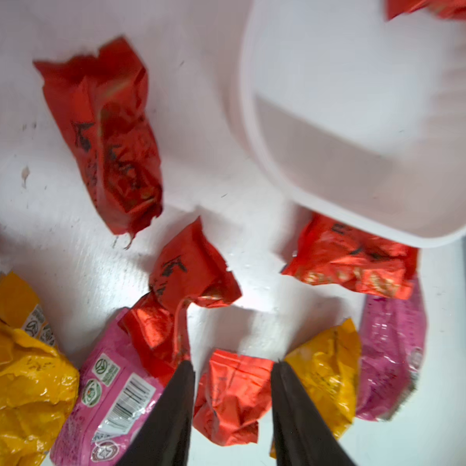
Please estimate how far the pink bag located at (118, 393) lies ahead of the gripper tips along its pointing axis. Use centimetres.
3.1
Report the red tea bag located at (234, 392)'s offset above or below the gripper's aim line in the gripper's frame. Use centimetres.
8.5 down
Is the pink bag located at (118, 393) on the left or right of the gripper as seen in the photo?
left
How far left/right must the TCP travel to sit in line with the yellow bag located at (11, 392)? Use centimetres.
11.5 left
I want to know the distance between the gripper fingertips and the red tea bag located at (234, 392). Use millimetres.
98
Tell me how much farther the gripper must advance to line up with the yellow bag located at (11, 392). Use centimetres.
2.4
